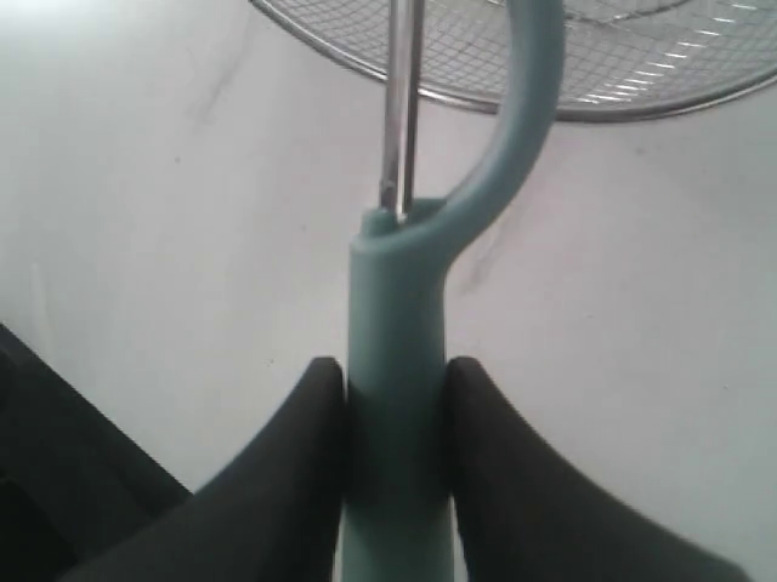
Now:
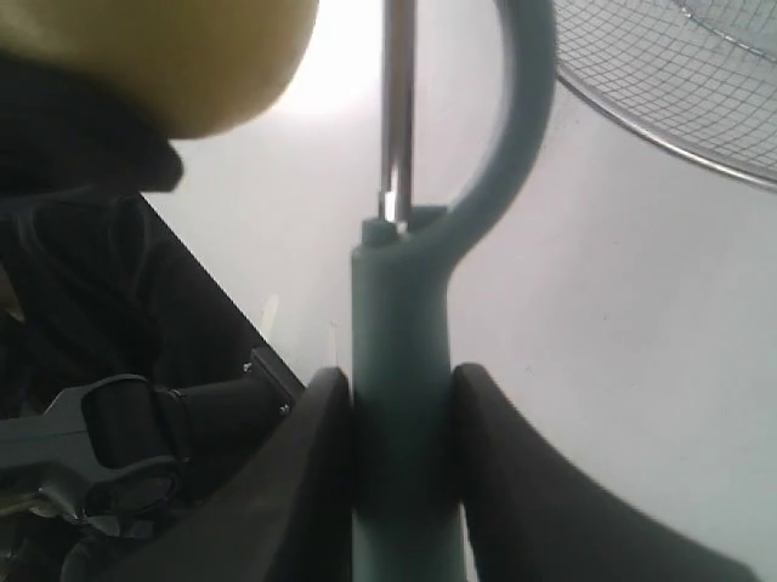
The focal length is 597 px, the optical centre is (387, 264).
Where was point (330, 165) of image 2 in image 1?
[22, 87]
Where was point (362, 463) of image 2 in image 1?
on the gripper
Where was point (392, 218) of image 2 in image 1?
moved
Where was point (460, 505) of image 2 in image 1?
on the gripper
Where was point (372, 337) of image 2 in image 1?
moved
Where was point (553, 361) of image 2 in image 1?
[270, 284]
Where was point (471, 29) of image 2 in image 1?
out of view
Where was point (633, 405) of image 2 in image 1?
[339, 316]
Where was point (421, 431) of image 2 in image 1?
moved
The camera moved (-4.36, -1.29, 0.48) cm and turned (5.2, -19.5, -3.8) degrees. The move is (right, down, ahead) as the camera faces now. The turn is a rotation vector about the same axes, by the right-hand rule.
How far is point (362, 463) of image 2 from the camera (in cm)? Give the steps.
In image 1: it moves with the camera, so can't triangulate
Estimated depth ≈ 10.5 cm
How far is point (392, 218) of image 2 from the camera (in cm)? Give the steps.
In image 1: it moved, so can't triangulate
Estimated depth ≈ 10.9 cm
